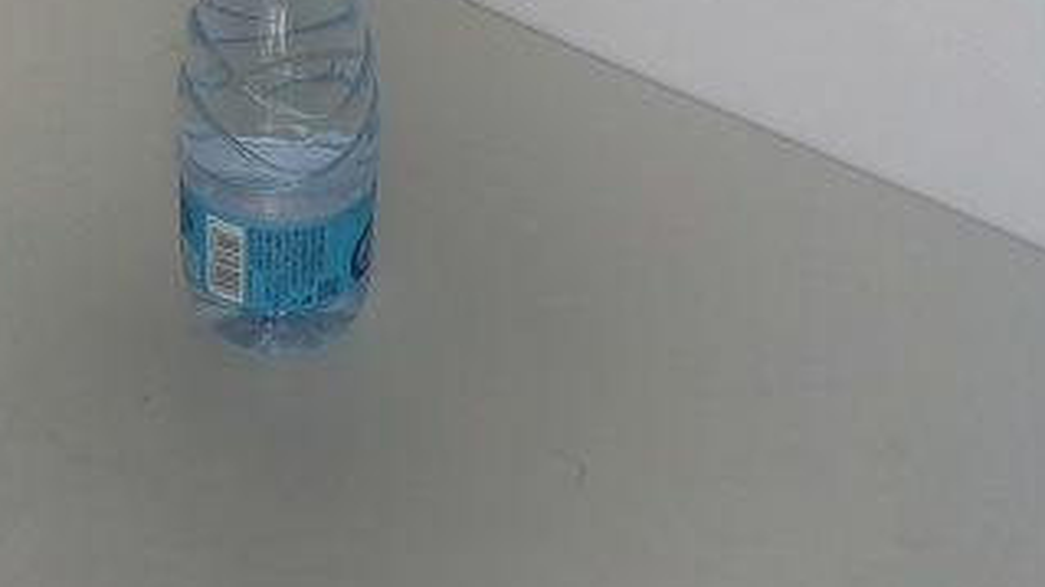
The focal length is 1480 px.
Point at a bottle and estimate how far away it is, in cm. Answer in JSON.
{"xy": [280, 83], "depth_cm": 44.9}
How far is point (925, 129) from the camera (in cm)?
59.7
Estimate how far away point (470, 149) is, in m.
0.613
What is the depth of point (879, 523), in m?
0.477
